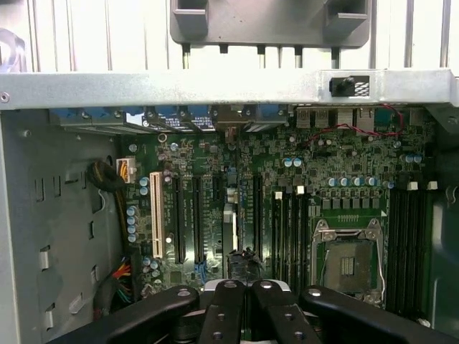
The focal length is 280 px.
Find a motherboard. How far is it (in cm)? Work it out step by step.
Location: (298, 201)
Edge pixels: (127, 203), (425, 210)
Size in the image = √((425 - 127)² + (210 - 203)²) = 298 px
True size ≈ 31.0 cm
Distance = focal length × true size / size in the image = 280 × 31.0 / 298 = 29.1 cm
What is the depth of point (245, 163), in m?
0.289
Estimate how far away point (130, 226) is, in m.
0.285
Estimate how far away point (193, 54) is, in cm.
29.6
